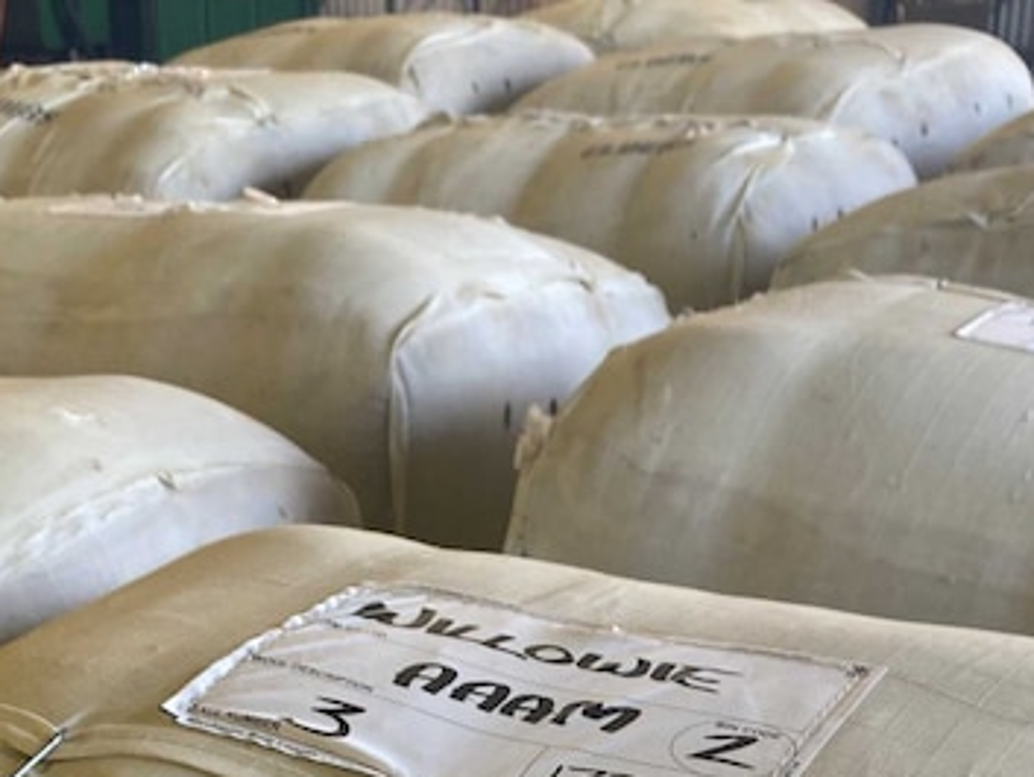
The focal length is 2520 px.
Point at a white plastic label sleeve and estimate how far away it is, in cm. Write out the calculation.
Location: (534, 716)
Opposite edges: (177, 693), (809, 752)
Size in the image = √((809 − 177)² + (752 − 693)²) = 635 px
Actual size ≈ 31.0 cm
Distance = focal length × actual size / size in the image = 2520 × 31.0 / 635 = 123.0 cm
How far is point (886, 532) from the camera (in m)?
1.580
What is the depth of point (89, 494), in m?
1.636
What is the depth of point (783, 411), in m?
1.652
